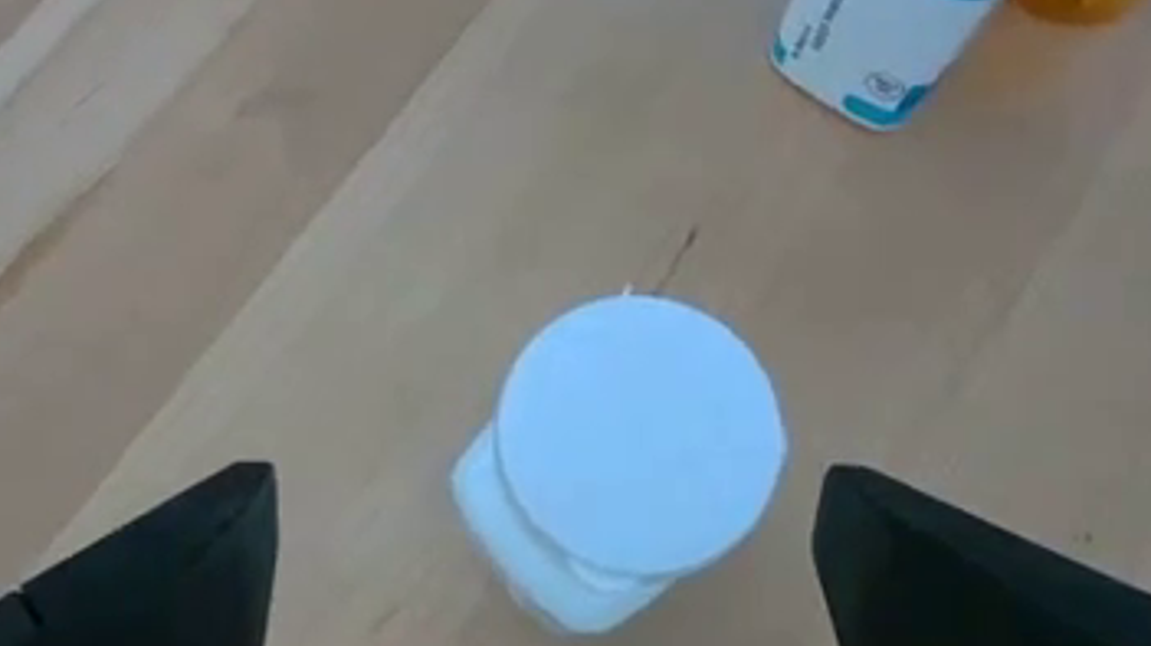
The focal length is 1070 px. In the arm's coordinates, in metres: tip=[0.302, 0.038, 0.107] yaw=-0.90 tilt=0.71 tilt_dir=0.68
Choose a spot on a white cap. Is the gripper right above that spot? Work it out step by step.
White cap: at (641, 434)
Where the gripper would land: (521, 596)
Gap right in the picture ≈ 0.016 m
Gap up in the picture ≈ 0.019 m
Picture right, in the arm's axes = (cos(yaw), sin(yaw)) = (cos(-0.90), sin(-0.90)) = (0.622, -0.783)
Picture up, in the arm's axes = (-sin(yaw), cos(yaw)) = (0.783, 0.622)
Move = gap right × picture right + gap up × picture up = 0.016 × (0.622, -0.783) + 0.019 × (0.783, 0.622) = (0.025, -0.001) m
Target = tip + move = (0.302, 0.038) + (0.025, -0.001) = (0.327, 0.037) m
Distance to move = √(0.025² + (-0.001)²) = 0.025 m
Lined up (within 0.02 m)? 0.025 ≥ 0.02, so no
